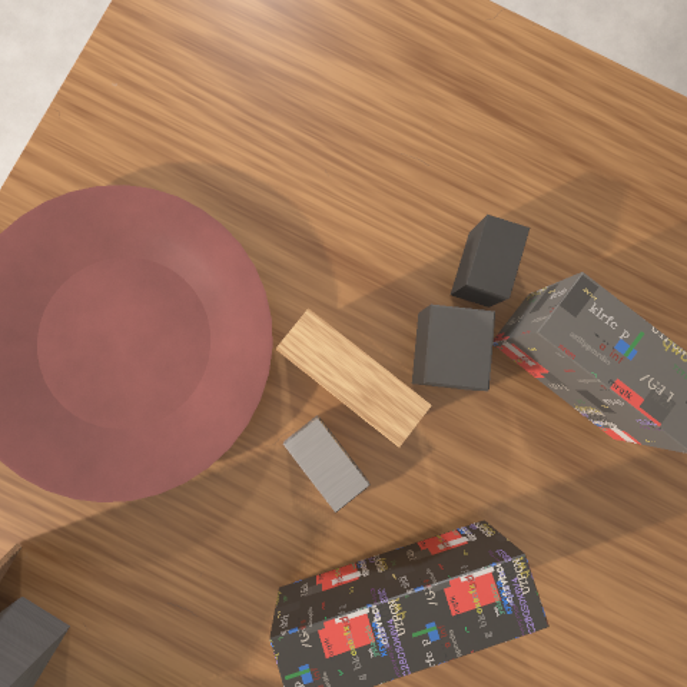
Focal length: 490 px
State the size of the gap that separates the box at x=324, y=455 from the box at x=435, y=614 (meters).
About 0.04 metres.
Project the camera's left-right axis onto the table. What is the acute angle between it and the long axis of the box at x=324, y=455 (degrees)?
About 52°.
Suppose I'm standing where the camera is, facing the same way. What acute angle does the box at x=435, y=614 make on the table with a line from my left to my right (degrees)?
About 17°.
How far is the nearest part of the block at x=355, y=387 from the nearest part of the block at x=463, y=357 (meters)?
About 0.01 metres.
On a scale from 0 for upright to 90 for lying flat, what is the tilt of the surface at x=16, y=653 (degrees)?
About 0°.
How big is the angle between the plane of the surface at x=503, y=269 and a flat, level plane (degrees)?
About 0°.
